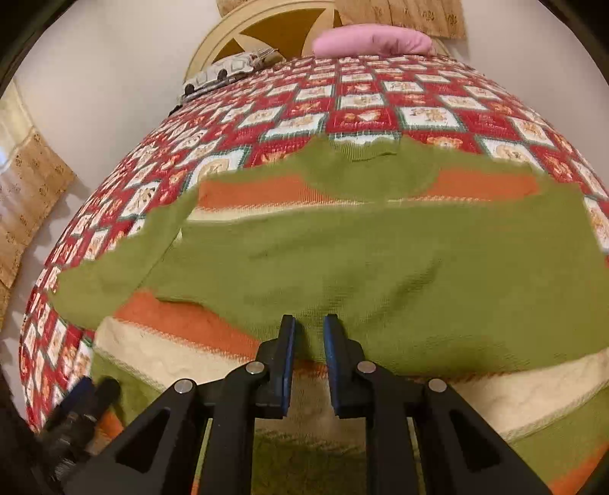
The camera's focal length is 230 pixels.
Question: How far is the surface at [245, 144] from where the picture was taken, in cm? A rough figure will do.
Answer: 29 centimetres.

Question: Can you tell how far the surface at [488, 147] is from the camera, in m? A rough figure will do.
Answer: 0.19 metres.

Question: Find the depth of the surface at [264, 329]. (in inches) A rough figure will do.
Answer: 5 inches.

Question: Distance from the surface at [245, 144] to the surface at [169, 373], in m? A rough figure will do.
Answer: 0.29 metres.

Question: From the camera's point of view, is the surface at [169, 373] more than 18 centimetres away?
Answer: Nope.

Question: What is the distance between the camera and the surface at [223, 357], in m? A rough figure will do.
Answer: 0.12 metres.

